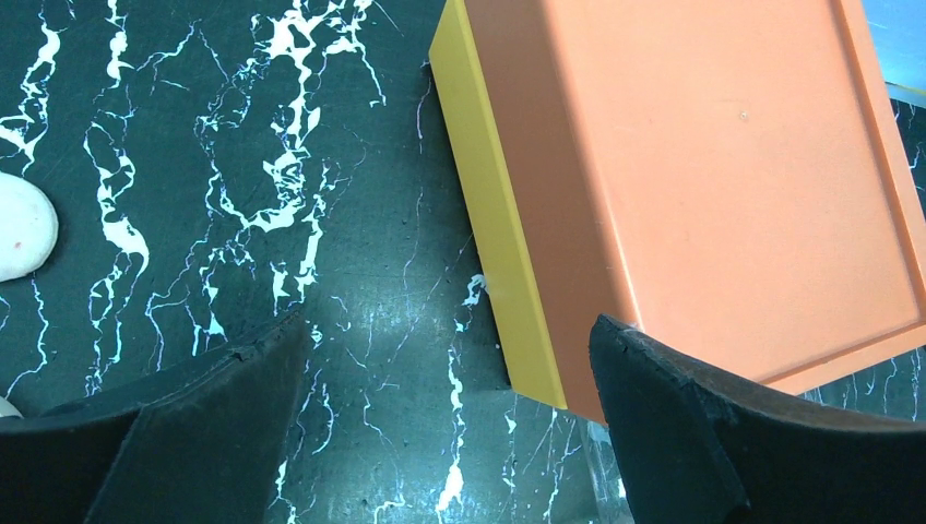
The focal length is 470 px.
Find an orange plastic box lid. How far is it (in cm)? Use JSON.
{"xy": [719, 204], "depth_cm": 18.7}
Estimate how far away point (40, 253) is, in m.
0.24
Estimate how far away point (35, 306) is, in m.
0.25
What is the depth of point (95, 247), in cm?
25.8
